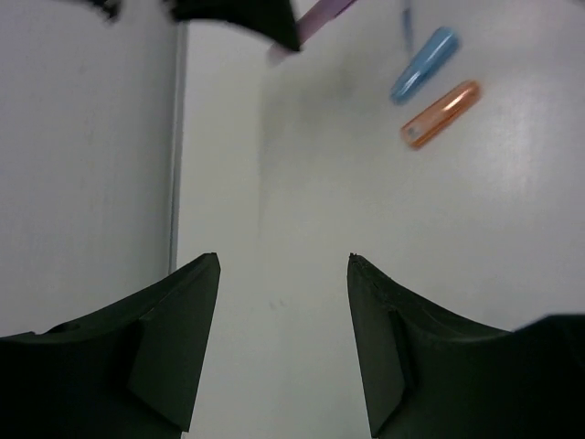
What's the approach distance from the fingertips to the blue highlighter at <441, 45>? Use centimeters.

28.5

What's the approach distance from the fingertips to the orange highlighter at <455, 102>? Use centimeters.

23.4

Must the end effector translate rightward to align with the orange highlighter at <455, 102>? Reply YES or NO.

YES.

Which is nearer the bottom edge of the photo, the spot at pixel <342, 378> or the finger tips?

The spot at pixel <342, 378>.

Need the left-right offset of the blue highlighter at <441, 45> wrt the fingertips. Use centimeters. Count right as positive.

15.7

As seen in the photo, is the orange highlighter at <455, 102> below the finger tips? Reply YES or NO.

NO.

